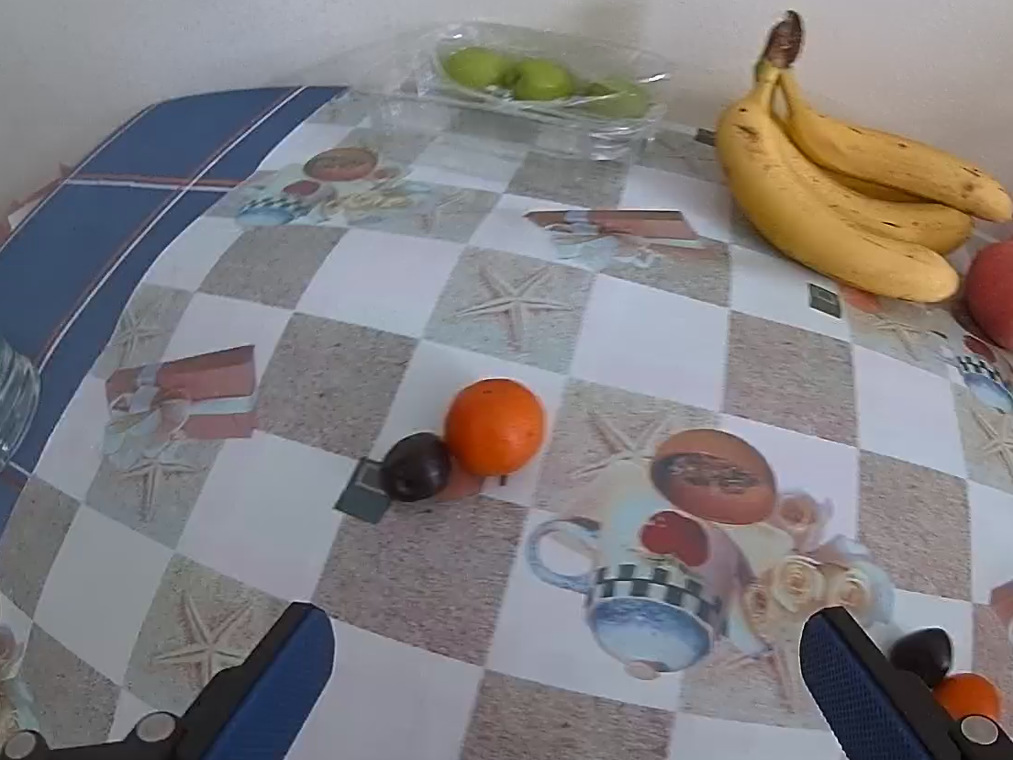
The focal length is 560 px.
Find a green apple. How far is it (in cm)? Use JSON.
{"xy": [539, 79], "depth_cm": 32.1}
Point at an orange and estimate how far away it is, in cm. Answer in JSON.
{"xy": [494, 422], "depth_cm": 19.2}
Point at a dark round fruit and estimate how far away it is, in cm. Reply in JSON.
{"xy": [417, 463], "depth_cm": 19.1}
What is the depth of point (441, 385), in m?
0.231
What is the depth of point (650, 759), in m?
0.164
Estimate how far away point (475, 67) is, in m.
0.331
